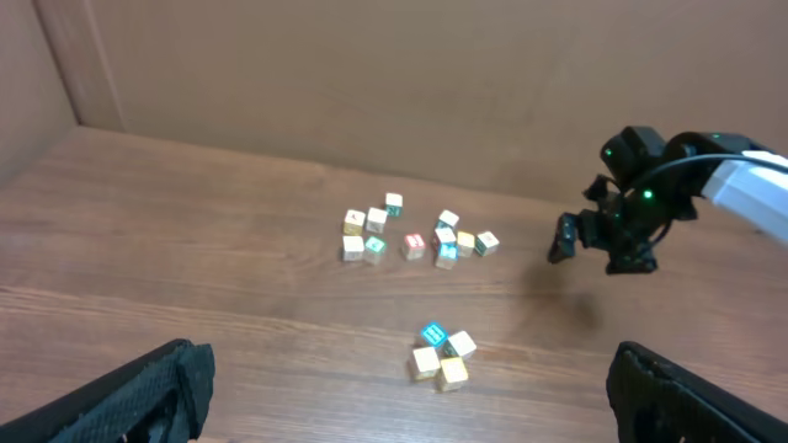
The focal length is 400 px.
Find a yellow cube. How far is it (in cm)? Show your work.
Position in the image: (452, 377)
Edge pixels: (453, 357), (453, 389)
Apparent span = 389 - 357 = 32 px
Actual span: about 4.1 cm
Distance from the camera = focal length * actual span / apparent span = 400 * 4.1 / 32 = 51.2 cm
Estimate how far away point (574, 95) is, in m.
0.734
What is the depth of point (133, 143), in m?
0.776
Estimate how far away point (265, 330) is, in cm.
55.7
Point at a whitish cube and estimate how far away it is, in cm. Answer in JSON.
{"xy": [485, 239], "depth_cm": 73.1}
